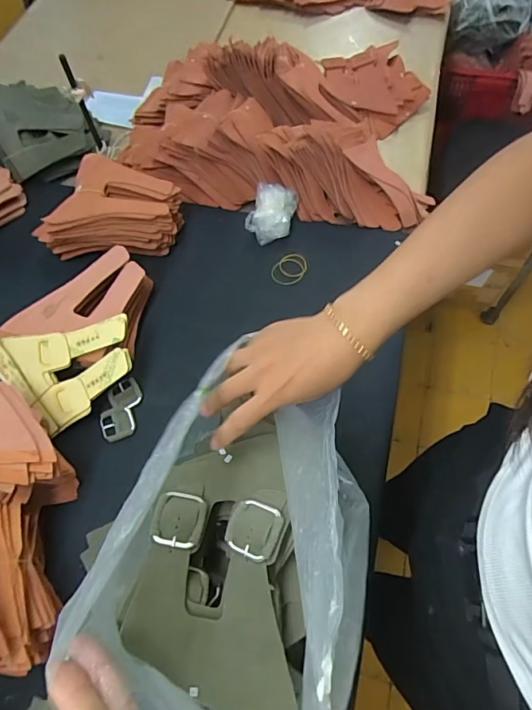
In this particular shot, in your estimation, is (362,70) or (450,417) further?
(450,417)

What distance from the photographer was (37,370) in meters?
0.616

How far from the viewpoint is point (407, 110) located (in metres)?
0.930

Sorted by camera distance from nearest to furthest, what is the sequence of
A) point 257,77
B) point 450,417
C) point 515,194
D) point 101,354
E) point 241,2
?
point 515,194
point 101,354
point 257,77
point 241,2
point 450,417

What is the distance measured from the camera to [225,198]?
2.742 ft

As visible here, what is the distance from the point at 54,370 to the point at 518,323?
1.491 metres

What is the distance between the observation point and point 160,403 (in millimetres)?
659

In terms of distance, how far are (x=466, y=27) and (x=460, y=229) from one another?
3.897 ft

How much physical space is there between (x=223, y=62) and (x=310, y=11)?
47.4cm

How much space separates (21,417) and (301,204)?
1.773ft

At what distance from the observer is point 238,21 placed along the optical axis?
43.82 inches

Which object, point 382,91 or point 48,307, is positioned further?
point 382,91

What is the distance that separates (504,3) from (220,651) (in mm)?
1540

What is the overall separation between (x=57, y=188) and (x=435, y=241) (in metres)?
0.745

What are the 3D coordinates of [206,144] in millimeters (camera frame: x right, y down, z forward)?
(-98, -343, 752)

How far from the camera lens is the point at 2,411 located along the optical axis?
53.5 centimetres

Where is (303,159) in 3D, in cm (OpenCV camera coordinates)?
(6.1, -31.8, 74.8)

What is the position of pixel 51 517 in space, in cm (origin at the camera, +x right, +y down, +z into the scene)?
(-27.0, 20.4, 58.2)

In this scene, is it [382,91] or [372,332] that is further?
[382,91]

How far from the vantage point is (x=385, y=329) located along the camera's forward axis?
1.208 ft

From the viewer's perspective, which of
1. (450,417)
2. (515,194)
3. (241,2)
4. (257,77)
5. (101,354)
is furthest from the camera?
(450,417)

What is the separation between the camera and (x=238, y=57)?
81.4cm

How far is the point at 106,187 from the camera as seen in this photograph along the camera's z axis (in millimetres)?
733
